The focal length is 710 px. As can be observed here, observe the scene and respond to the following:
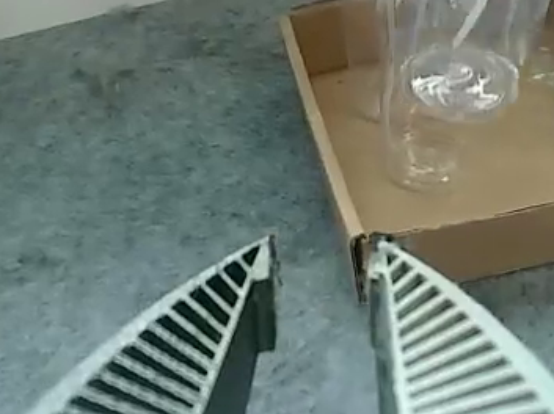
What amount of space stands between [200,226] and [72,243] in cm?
5.8

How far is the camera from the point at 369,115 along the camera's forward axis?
344 millimetres

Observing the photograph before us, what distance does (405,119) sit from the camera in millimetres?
335

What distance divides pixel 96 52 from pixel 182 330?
34.5 centimetres

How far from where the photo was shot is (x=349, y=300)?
28.0cm

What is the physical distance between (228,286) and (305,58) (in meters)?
0.253

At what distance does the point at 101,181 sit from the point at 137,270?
62mm

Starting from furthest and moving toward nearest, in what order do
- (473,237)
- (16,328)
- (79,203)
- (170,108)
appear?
1. (170,108)
2. (79,203)
3. (16,328)
4. (473,237)

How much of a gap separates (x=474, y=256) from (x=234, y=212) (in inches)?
4.36

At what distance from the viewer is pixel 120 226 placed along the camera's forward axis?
1.063ft

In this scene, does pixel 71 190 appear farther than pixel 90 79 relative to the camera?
No

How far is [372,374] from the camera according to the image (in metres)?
0.258

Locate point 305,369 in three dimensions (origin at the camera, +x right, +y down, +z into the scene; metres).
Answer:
(0.010, 0.059, 0.264)

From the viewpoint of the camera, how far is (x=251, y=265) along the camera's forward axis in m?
0.128

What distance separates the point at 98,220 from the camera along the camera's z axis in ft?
1.080

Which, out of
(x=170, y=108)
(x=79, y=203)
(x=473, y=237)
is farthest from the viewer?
(x=170, y=108)

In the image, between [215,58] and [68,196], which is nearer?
[68,196]

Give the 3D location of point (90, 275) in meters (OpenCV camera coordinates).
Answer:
(-0.080, 0.029, 0.308)

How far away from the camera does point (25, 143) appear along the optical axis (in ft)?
1.227

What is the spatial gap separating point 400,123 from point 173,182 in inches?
4.41

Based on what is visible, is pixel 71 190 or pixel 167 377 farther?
pixel 71 190

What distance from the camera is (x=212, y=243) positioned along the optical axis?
30.9 centimetres

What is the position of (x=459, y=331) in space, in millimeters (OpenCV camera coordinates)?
(26, 18, 103)
